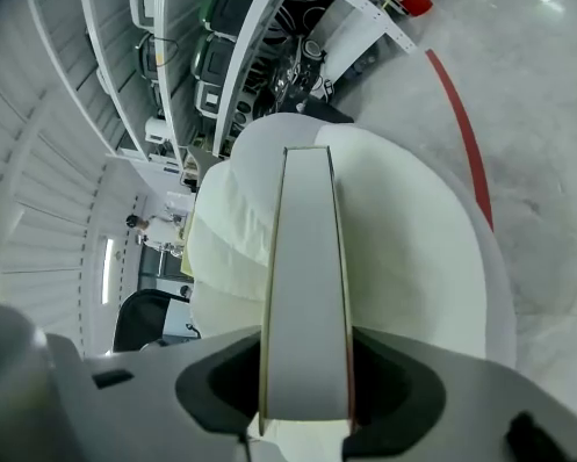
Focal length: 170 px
Q: which one is more distant the spot at pixel [266, 240] or the spot at pixel [177, 329]
A: The spot at pixel [177, 329].
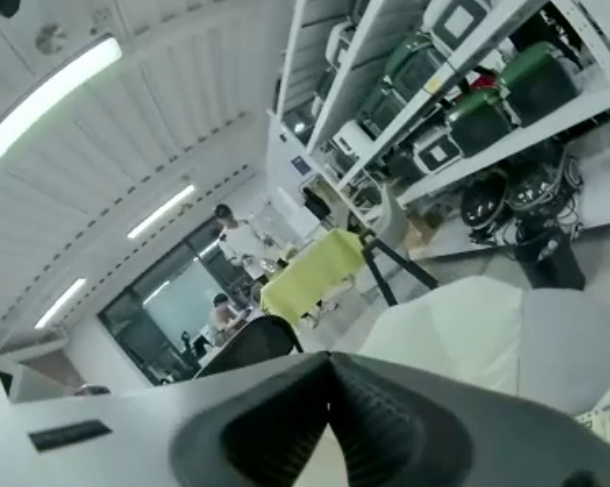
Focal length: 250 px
Q: which one is more distant the spot at pixel [199, 343] or the spot at pixel [500, 232]
A: The spot at pixel [199, 343].
